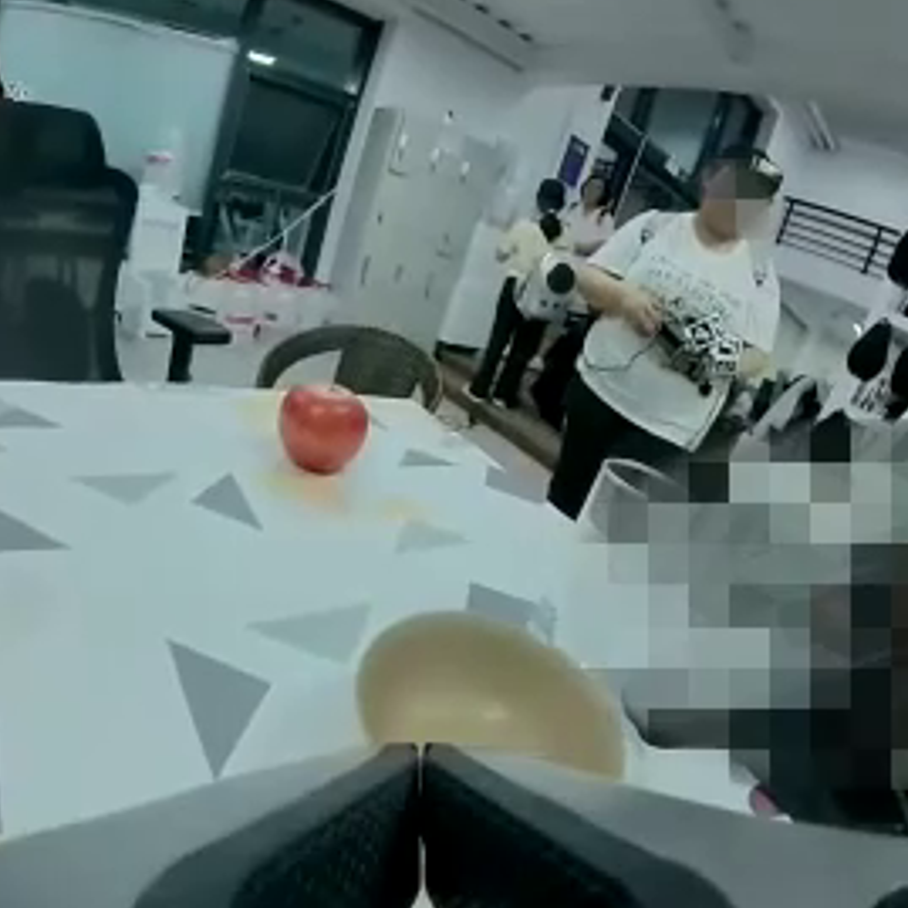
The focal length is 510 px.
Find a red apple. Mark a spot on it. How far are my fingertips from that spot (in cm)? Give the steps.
Where the fingertips would meet: pixel (448, 726), depth: about 11.0 cm
Red apple: pixel (318, 426), depth: about 41.8 cm
Ahead = object depth - fingertip depth = 41.8 - 11.0 = 30.8 cm
Right of the fingertips: about -8.7 cm
Down from the fingertips: about -10.9 cm
Total distance = sqrt(ahead^2 + right^2 + down^2) = sqrt(30.8^2 + (-8.7)^2 + (-10.9)^2) = 33.8 cm
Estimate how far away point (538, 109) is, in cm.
355.5
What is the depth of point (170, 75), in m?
2.568
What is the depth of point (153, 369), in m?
2.486
